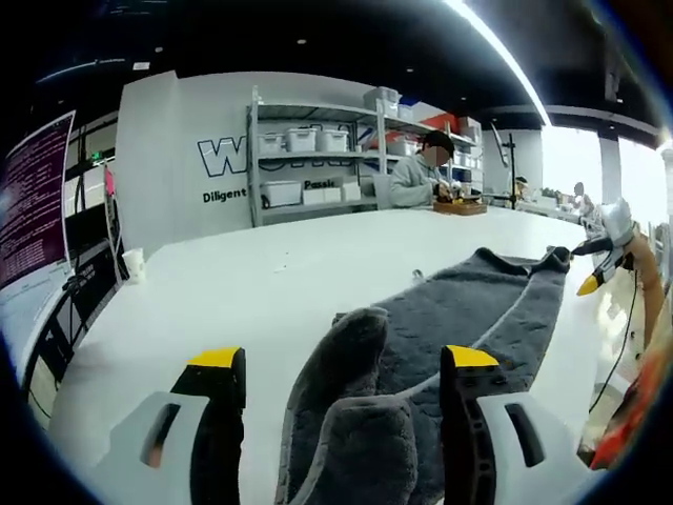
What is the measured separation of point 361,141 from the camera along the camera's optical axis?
3.023m

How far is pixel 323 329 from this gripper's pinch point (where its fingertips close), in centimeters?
15.2

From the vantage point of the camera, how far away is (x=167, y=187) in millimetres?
1892

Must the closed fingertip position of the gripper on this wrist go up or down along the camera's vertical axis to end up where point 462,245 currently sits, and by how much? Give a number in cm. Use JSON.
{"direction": "up", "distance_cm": 6.8}

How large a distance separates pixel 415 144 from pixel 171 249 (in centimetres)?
330.9

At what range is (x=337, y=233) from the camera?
77.8 cm

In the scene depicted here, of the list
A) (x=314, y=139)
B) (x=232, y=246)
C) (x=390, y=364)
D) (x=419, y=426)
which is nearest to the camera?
(x=419, y=426)

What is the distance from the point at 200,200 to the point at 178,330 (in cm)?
249.1

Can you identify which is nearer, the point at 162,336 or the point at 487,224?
the point at 162,336

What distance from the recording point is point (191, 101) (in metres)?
1.761

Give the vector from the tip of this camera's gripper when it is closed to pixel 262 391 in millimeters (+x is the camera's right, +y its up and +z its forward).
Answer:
(-71, -81, 46)

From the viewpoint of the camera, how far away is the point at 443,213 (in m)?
1.191

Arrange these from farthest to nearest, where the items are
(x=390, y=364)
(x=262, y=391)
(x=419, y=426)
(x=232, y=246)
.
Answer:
(x=232, y=246)
(x=390, y=364)
(x=262, y=391)
(x=419, y=426)

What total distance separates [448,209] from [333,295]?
1.125 metres

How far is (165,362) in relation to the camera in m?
0.182

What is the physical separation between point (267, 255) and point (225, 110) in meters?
2.567

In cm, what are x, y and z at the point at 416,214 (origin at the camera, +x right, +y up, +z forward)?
(42.1, 20.8, 116.3)

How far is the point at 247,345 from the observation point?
23.6cm

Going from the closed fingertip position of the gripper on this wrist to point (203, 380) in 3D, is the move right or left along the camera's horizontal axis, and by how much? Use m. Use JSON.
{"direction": "left", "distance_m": 0.053}

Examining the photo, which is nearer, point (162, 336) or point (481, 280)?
point (162, 336)

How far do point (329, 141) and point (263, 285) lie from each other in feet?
7.142

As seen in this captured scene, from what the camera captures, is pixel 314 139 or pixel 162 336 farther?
pixel 314 139

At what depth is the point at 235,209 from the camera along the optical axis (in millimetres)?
2433

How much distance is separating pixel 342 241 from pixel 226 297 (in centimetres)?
39.9

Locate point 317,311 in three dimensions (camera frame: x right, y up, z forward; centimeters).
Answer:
(-3.3, -8.5, 30.7)

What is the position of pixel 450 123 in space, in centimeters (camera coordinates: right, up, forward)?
(249.5, 290.4, 397.9)

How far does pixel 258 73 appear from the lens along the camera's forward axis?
2.068 m
